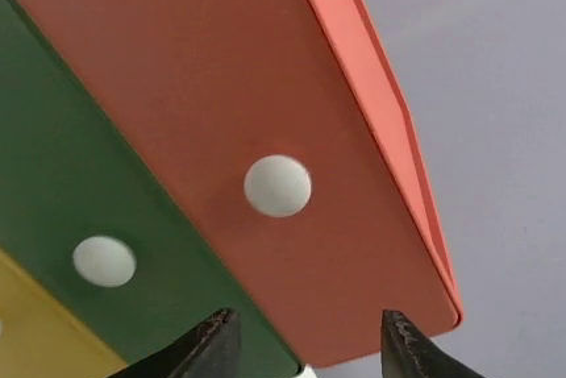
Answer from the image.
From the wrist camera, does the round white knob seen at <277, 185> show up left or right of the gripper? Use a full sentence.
Relative to my fingers, the round white knob seen at <277, 185> is on my left.
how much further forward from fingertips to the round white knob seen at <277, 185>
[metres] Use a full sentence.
Along the tool axis, the round white knob seen at <277, 185> sits beyond the tool tip by 0.04 m.
